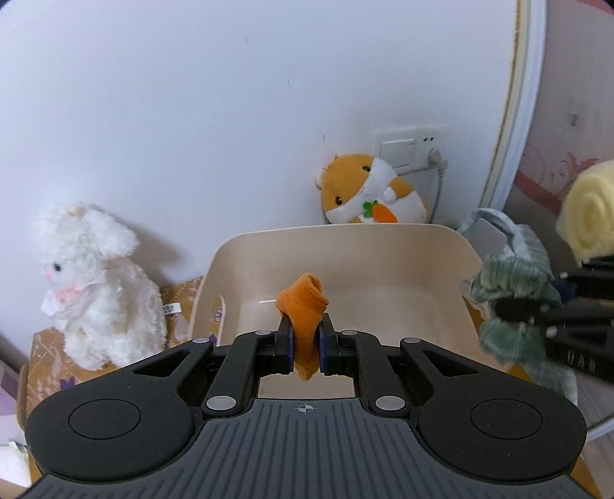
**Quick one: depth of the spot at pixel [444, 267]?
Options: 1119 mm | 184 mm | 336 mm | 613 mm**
336 mm

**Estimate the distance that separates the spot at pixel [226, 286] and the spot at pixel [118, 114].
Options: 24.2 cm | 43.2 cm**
24.2 cm

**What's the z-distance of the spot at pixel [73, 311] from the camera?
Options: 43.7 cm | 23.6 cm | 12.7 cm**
23.6 cm

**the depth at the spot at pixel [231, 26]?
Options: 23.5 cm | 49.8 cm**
23.5 cm

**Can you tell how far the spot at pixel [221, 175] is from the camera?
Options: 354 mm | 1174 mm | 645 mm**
354 mm

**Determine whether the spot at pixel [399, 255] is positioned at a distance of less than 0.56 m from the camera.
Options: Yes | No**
Yes

